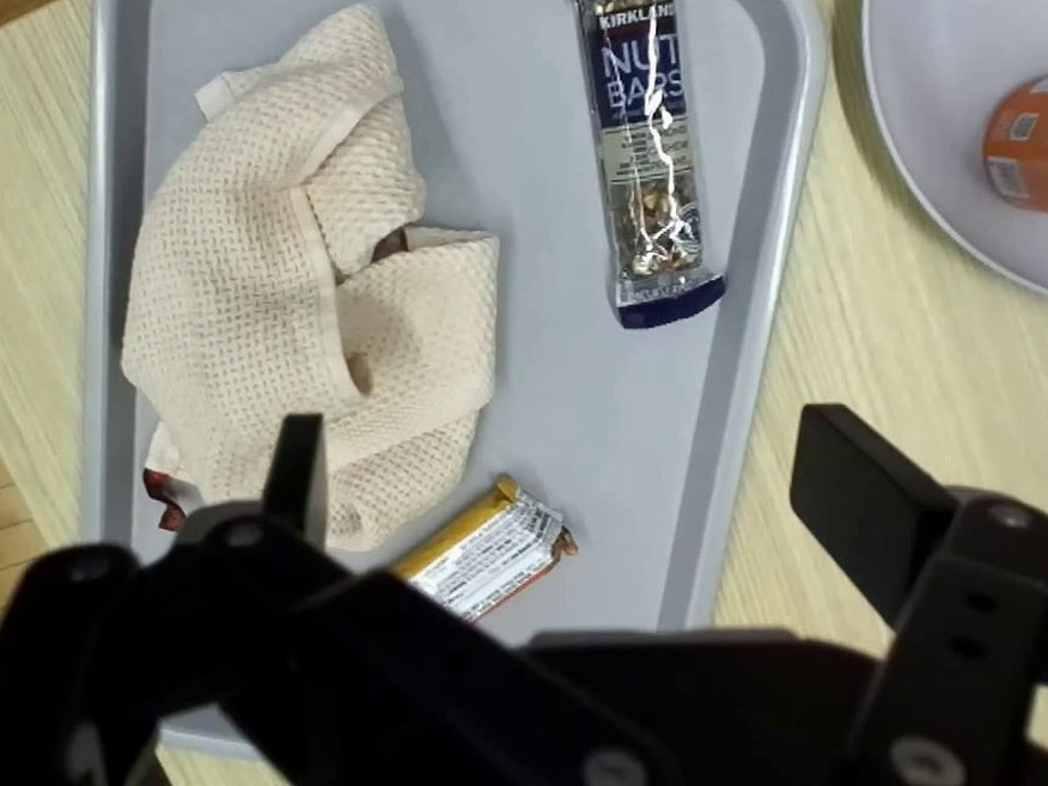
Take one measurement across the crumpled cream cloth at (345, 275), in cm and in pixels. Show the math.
Physical size ≈ 15.6 cm
Edges: (150, 201), (496, 332)
Apparent size = √((496 − 150)² + (332 − 201)²) = 370 px
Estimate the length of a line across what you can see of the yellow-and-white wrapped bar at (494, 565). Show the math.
Physical size ≈ 4.4 cm
Edges: (456, 517), (516, 593)
Apparent size = √((516 − 456)² + (593 − 517)²) = 97 px
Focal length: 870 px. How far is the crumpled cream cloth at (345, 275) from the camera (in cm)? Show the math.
Depth = focal length × physical size ÷ apparent size = 870 × 15.6 ÷ 370 = 36.7 cm
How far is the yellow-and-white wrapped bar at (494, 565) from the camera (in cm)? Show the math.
Depth = focal length × physical size ÷ apparent size = 870 × 4.4 ÷ 97 = 39.5 cm
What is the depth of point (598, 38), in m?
0.355
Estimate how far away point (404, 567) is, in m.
0.418
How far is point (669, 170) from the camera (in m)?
0.361
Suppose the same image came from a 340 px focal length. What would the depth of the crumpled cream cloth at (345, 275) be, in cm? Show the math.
Depth = focal length × physical size ÷ apparent size = 340 × 15.6 ÷ 370 = 14.3 cm
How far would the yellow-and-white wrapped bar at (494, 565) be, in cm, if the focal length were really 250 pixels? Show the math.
Depth = focal length × physical size ÷ apparent size = 250 × 4.4 ÷ 97 = 11.3 cm
